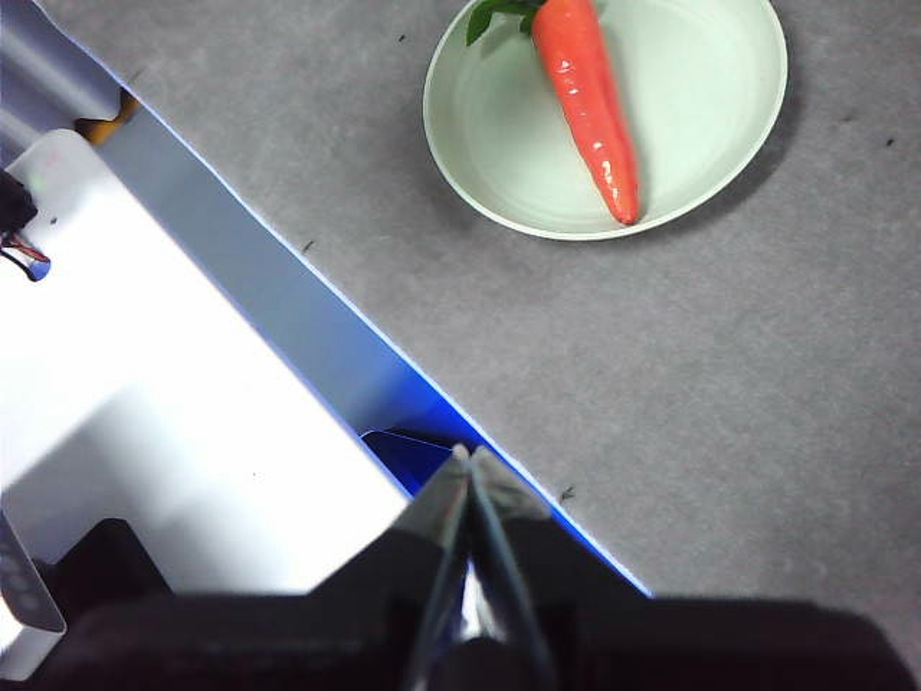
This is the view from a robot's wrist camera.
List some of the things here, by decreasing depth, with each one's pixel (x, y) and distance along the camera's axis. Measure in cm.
- light green plate: [702, 82], 37.0 cm
- orange carrot: [567, 36], 35.9 cm

